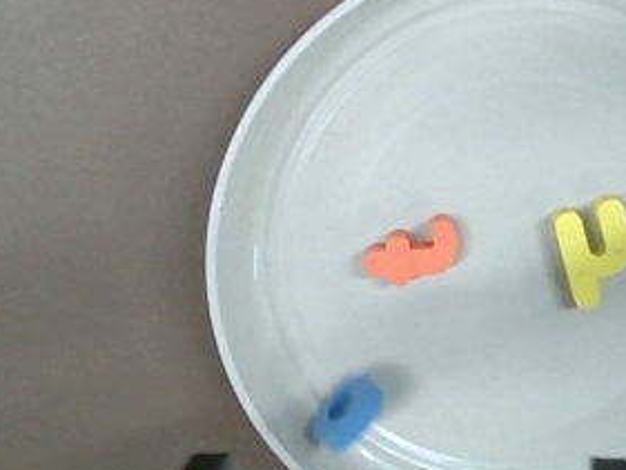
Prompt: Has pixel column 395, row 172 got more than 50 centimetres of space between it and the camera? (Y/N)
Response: N.

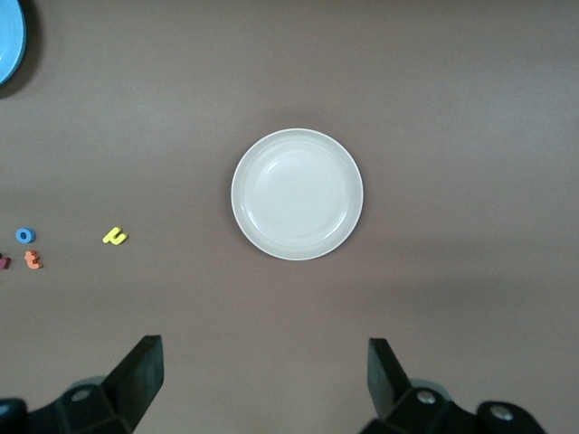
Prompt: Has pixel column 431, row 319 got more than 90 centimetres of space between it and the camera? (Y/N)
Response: N.

